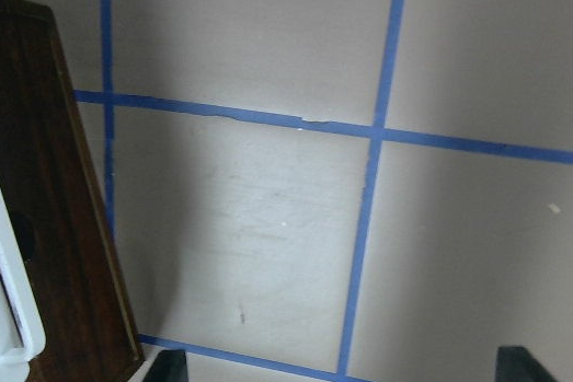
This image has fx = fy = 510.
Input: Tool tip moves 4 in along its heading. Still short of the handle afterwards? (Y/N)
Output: Y
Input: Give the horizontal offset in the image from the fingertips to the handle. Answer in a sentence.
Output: The left-right offset of the handle with respect to the end effector is 8.6 in to the left.
